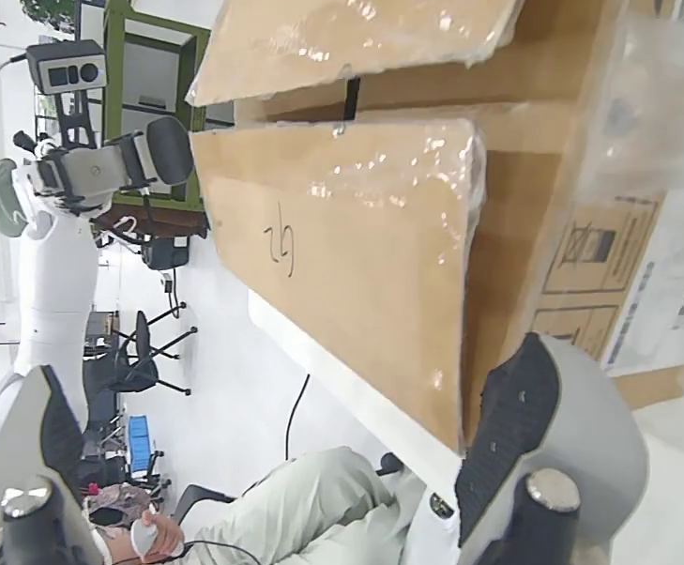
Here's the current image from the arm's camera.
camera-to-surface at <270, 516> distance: 90.1cm
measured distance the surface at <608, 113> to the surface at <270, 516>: 97.2cm
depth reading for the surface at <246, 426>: 241.7cm
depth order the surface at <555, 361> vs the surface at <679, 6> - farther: The surface at <679, 6>
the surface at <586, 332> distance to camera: 18.0cm
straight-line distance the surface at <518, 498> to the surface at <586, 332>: 12.9cm
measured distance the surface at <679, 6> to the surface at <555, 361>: 12.3cm
